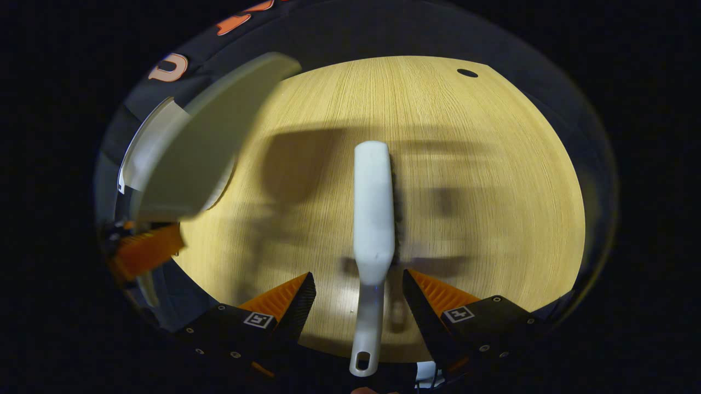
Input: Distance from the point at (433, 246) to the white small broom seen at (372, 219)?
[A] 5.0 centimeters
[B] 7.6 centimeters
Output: [B] 7.6 centimeters
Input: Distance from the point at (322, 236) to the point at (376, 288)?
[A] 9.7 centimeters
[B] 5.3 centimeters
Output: [A] 9.7 centimeters
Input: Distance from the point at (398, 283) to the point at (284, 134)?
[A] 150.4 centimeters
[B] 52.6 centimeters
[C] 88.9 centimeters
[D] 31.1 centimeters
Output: [D] 31.1 centimeters
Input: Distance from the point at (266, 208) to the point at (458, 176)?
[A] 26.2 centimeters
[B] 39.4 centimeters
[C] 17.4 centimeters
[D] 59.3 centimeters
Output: [A] 26.2 centimeters
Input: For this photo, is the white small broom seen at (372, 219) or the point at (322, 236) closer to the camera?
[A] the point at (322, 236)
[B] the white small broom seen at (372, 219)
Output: [B] the white small broom seen at (372, 219)
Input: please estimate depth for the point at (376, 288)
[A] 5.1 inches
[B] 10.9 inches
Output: [A] 5.1 inches
